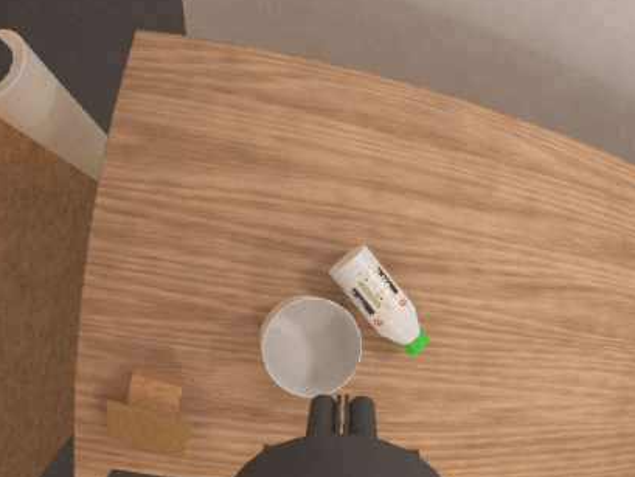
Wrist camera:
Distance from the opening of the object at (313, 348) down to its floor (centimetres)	5.0 centimeters
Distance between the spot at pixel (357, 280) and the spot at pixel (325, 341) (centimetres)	8.4 centimeters
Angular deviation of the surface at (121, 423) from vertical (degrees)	48 degrees
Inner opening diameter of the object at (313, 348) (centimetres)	9.9 centimeters
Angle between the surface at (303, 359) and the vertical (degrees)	90 degrees
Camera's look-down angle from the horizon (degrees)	79 degrees
